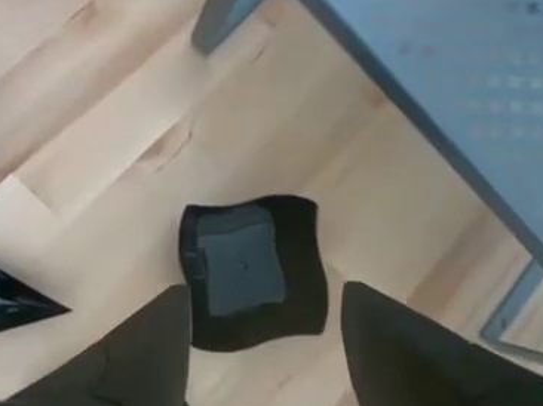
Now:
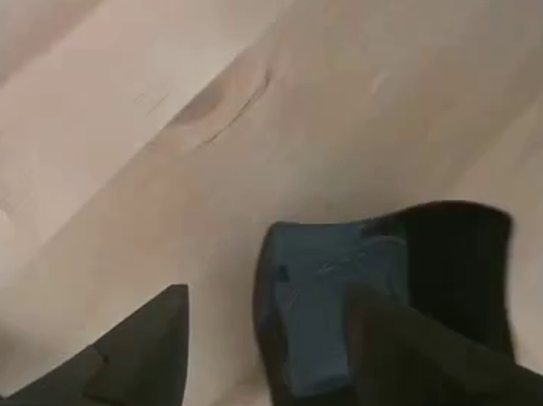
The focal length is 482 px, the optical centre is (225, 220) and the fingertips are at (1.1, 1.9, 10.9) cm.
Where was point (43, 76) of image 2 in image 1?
[70, 137]
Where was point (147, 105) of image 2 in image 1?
[124, 151]
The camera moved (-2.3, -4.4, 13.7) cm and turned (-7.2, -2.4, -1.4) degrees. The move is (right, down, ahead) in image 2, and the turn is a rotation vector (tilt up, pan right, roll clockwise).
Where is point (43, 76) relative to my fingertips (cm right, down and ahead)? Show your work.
Match in image 1: (70, 137)
Lens distortion: small
Without the rotation = (70, 137) rotated by (7.2, 2.4, 1.4) degrees = (91, 71)
Disparity in x = 91 - 43 = 48 px
Pixels from centre = 91 - 225 = -134 px
Depth = (focal length · move right - pixels from centre · move ahead) / disparity = (482 · (-2.3) - (-134) · 13.7) / 48 = (-1108.6 - (-1835.8)) / 48 = 727.2 / 48 = 15.2 cm
Right of the camera = (x - centre x) · depth / focal length = (43 - 225) · 15.2 / 482 = -5.7 cm
Down from the camera = (y - centre y) · depth / focal length = (76 - 220) · 15.2 / 482 = -4.5 cm
Offset = (right, down, depth) - fingertips = (-5.7, -4.5, 15.2) - (1.1, 1.9, 10.9) = (-6.8, -6.4, 4.3) cm
Is that point where the fingertips would close? no
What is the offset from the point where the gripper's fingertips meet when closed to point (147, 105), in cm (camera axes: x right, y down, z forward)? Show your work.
Match in image 1: (124, 151)
Lens distortion: small, but the parallax is too slight for a reliable depth
Depth by eye ≈ 16.1 cm
Right of the camera = (x - centre x) · depth / focal length = (147 - 225) · 16.1 / 482 = -2.6 cm
Down from the camera = (y - centre y) · depth / focal length = (105 - 220) · 16.1 / 482 = -3.8 cm
Offset = (right, down, depth) - fingertips = (-2.6, -3.8, 16.1) - (1.1, 1.9, 10.9) = (-3.7, -5.7, 5.2) cm
Is that point where the fingertips would close? no
